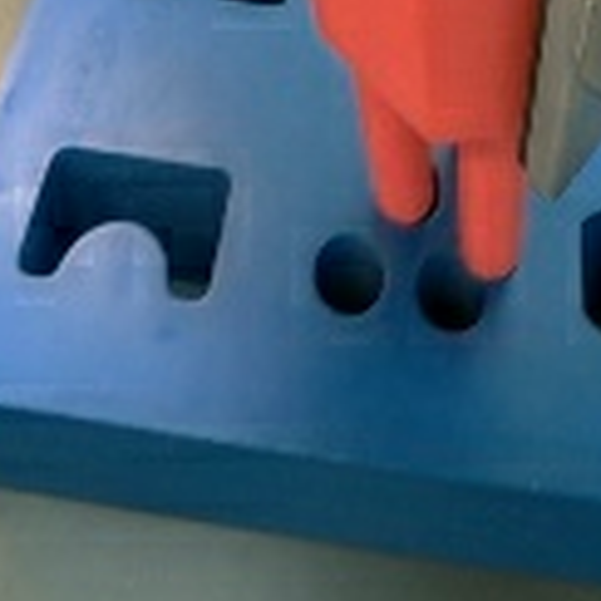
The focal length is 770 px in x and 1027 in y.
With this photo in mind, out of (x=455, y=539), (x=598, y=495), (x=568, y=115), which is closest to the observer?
(x=568, y=115)

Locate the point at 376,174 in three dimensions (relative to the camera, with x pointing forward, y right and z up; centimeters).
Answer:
(18.8, 1.9, 2.3)

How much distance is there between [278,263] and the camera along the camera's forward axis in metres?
0.204

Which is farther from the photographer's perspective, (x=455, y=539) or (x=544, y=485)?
(x=455, y=539)

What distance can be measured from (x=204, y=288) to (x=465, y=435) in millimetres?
105

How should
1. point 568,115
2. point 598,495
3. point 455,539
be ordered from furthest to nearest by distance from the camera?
point 455,539, point 598,495, point 568,115

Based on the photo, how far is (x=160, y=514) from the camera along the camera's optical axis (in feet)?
0.756

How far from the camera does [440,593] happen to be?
8.57 inches

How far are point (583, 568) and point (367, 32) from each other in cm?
13.4

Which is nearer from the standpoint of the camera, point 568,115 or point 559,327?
point 568,115

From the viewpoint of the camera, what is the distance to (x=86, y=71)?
9.14 inches

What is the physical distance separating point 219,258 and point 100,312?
0.101 feet

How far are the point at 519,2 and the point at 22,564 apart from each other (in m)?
0.182

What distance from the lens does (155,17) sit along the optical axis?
0.240 metres

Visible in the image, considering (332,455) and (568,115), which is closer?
(568,115)

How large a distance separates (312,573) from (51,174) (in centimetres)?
11.1

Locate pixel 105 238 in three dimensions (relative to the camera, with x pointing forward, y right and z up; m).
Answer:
(0.210, -0.050, 0.013)

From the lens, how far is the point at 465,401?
0.612ft

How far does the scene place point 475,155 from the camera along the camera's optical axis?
0.488 ft

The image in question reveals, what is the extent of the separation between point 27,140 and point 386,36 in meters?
0.132

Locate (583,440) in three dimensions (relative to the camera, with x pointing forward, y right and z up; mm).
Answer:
(181, 68, -25)

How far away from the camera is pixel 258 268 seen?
204 millimetres

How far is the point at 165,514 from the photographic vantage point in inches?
9.04
